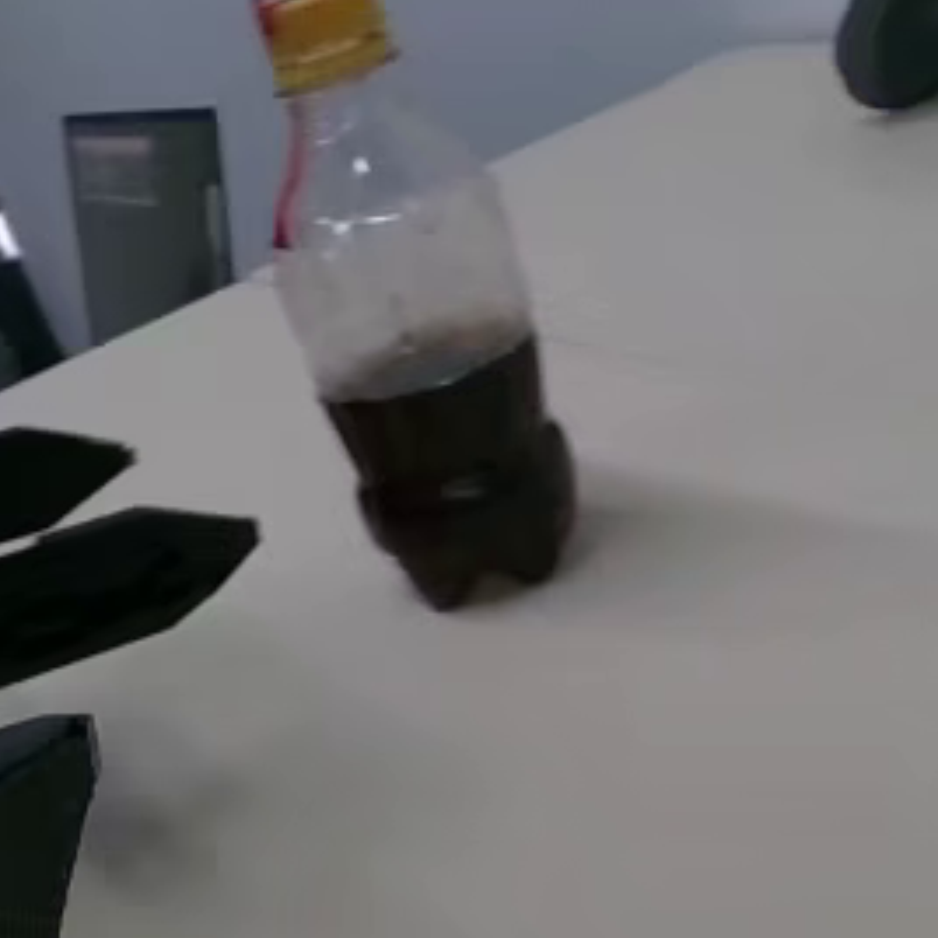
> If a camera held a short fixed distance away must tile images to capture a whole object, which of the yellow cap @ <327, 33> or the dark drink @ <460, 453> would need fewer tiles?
the yellow cap
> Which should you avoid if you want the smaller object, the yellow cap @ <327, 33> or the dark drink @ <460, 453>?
the dark drink
